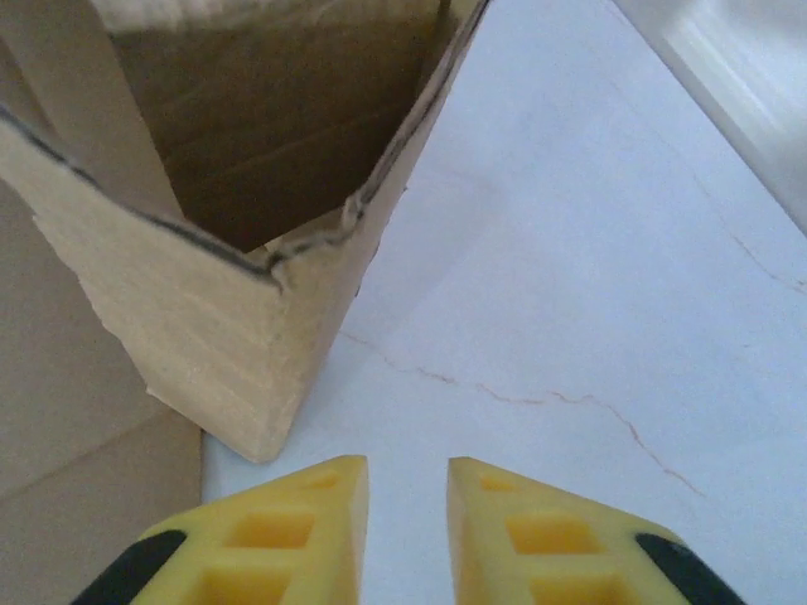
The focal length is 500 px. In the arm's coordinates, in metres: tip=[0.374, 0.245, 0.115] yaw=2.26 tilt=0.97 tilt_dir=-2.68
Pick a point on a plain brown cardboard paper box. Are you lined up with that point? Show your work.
Plain brown cardboard paper box: at (98, 460)
Where the gripper would land if lowered vertically: (318, 511)
Offset right in the picture ~ -0.075 m
Offset up in the picture ~ 0.013 m
Picture right, in the arm's axes = (cos(yaw), sin(yaw)) = (cos(2.26), sin(2.26)) = (-0.636, 0.772)
Picture up, in the arm's axes = (-sin(yaw), cos(yaw)) = (-0.772, -0.636)
Move = offset right * picture right + offset up * picture up = -0.075 * (-0.636, 0.772) + 0.013 * (-0.772, -0.636) = (0.038, -0.066) m
Target = tip + move = (0.374, 0.245) + (0.038, -0.066) = (0.412, 0.179) m
Length of the move = sqrt(0.038**2 + (-0.066)**2) = 0.076 m
Lined up (within 0.02 m)? 0.076 >= 0.02, so no
